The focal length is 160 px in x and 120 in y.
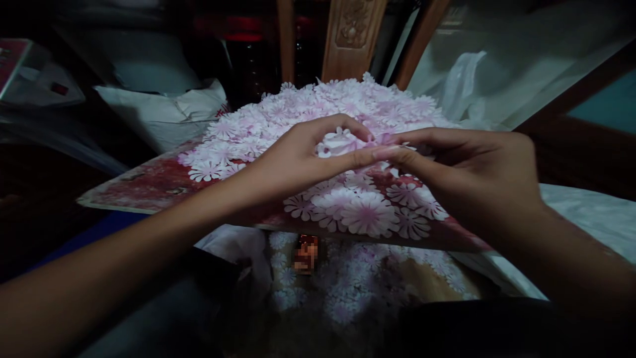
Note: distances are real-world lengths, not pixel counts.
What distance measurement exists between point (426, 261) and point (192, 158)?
845 mm

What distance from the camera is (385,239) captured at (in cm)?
18.8

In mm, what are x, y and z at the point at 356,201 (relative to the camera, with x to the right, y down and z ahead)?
(56, 38, 194)

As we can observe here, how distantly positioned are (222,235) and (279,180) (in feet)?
2.09

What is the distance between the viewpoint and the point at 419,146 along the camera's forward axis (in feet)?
0.46

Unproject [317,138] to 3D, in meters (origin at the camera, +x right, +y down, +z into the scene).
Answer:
(0.005, -0.044, 0.130)

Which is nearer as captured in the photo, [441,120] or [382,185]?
[382,185]

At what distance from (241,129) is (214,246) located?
554 millimetres

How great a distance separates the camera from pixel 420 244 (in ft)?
0.62

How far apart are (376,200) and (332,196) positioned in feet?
0.19

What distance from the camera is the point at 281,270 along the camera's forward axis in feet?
1.74

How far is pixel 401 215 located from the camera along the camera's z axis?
20.6 cm

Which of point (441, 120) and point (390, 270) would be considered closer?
point (441, 120)

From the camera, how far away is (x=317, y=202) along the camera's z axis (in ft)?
0.70

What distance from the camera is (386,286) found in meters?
0.50

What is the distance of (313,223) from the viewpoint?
197 millimetres

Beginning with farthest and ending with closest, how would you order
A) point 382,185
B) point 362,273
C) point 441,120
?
point 362,273, point 441,120, point 382,185

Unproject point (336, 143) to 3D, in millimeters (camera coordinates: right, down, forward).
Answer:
(22, -40, 134)

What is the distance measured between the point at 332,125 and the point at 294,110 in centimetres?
32.1

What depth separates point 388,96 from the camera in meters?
0.40

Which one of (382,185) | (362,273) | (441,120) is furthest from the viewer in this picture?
(362,273)

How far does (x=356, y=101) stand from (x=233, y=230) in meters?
0.69
